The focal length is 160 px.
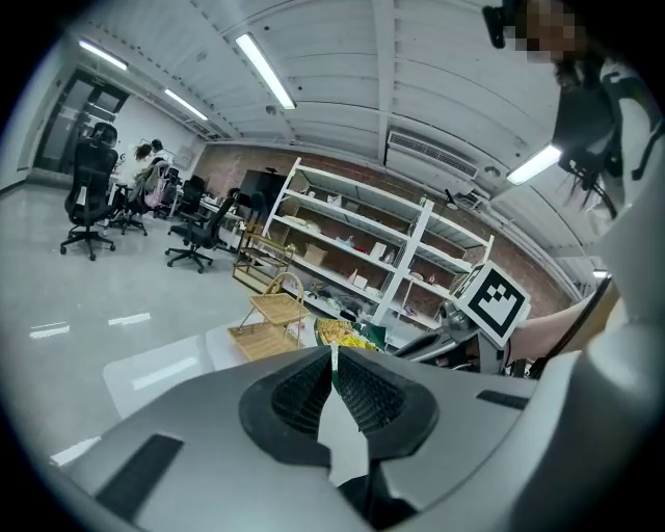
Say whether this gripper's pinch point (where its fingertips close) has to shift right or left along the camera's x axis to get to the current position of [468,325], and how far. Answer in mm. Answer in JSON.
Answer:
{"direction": "right", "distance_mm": 133}

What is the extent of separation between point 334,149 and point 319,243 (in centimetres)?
179.7

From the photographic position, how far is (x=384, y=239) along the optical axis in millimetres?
2399

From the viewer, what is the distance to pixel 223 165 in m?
3.224

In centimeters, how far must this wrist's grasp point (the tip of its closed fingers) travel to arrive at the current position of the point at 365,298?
248.3

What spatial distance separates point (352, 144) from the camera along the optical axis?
2475 mm

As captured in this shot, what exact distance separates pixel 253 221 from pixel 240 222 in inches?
10.06

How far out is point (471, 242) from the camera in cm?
176.4

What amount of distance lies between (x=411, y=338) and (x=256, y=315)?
86.81 inches

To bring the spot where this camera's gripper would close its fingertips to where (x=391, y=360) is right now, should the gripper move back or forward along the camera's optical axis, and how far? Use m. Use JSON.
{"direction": "back", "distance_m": 0.027}

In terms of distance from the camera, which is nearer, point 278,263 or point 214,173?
point 278,263

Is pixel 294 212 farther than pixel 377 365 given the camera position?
Yes

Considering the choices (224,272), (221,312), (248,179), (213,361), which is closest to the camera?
(213,361)

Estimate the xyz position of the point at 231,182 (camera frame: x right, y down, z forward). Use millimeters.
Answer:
(-2509, -2117, 3121)

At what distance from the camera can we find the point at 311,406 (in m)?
0.077

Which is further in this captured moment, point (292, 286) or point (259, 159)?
point (259, 159)

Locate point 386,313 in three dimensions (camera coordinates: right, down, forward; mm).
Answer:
(824, 707, 2412)

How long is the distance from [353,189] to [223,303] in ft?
7.171

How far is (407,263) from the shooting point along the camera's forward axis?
176.6 cm

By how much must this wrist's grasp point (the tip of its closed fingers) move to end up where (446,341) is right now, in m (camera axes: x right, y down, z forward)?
(0.119, 0.028, 0.038)

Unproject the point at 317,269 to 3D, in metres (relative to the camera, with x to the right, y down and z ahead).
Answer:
(-0.228, 0.003, 2.052)

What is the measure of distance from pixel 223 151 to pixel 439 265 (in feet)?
19.403

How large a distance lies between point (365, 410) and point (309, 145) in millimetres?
3596

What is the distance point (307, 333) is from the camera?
836 millimetres

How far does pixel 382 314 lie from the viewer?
72.29 inches

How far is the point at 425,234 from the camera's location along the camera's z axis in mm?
2276

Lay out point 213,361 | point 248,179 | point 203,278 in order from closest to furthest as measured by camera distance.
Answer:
point 213,361, point 203,278, point 248,179
